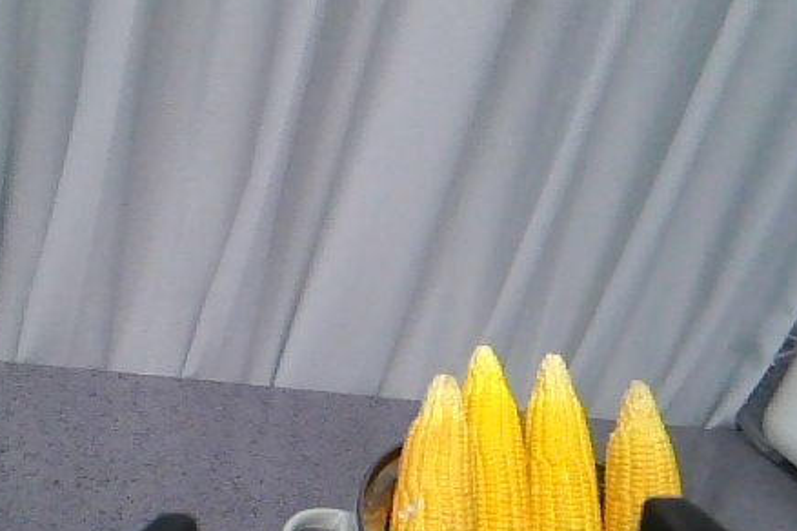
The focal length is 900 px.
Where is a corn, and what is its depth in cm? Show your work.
Position in the image: (561, 464)
Edge pixels: (533, 514), (599, 510)
Apparent size = sqrt((599 - 533)^2 + (514 - 510)^2) = 66 px
Actual size: about 3.9 cm
Distance = focal length * actual size / apparent size = 900 * 3.9 / 66 = 53.2 cm
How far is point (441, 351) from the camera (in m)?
0.893
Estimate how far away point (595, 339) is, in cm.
93.8
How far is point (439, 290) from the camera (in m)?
0.862
